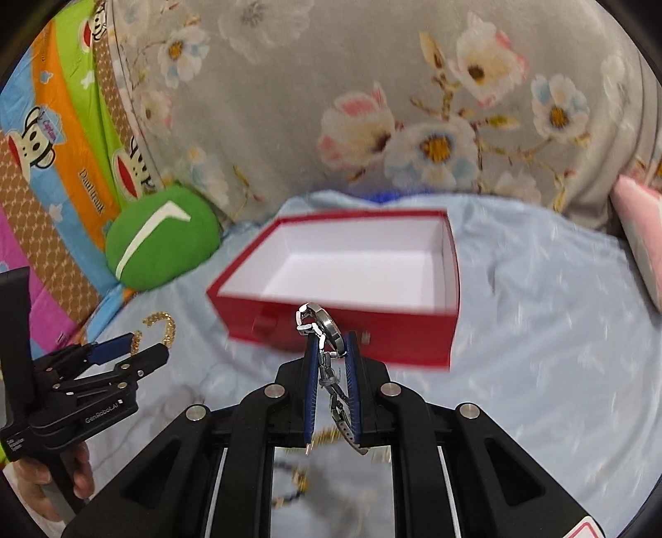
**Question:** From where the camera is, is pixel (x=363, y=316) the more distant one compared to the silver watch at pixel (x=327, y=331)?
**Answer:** Yes

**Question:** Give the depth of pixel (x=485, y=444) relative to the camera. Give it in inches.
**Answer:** From the viewpoint of this photo, pixel (x=485, y=444) is 1.9 inches away.

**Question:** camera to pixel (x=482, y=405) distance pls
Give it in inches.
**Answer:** Pixel (x=482, y=405) has a depth from the camera of 8.4 inches.

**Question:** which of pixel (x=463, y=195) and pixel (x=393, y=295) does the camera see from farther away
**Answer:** Out of pixel (x=463, y=195) and pixel (x=393, y=295), the one further from the camera is pixel (x=463, y=195).

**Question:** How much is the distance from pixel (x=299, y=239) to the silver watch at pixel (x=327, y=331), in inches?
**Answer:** The silver watch at pixel (x=327, y=331) lies at a distance from pixel (x=299, y=239) of about 15.8 inches.

